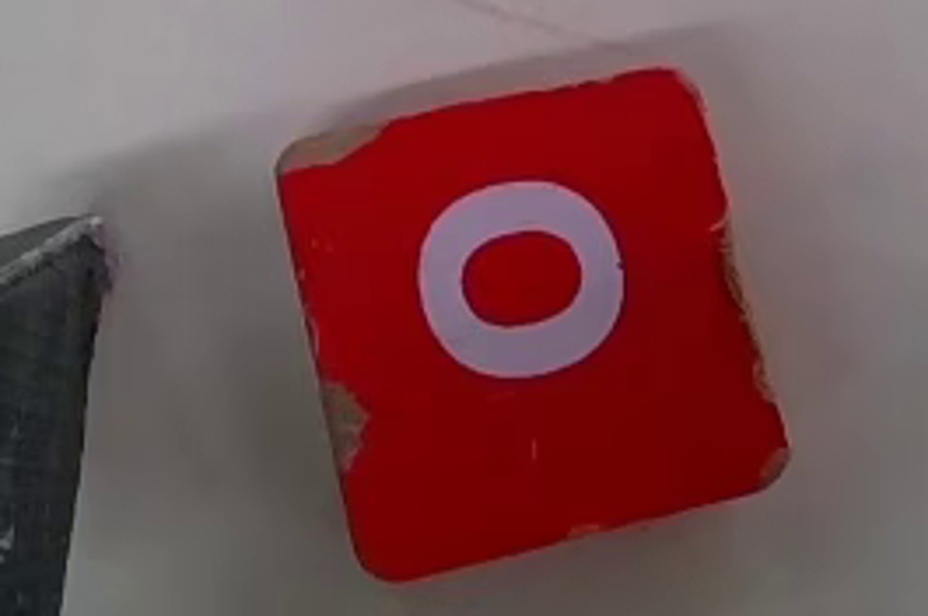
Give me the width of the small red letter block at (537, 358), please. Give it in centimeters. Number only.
2.8
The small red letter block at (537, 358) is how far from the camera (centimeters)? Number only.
9.2
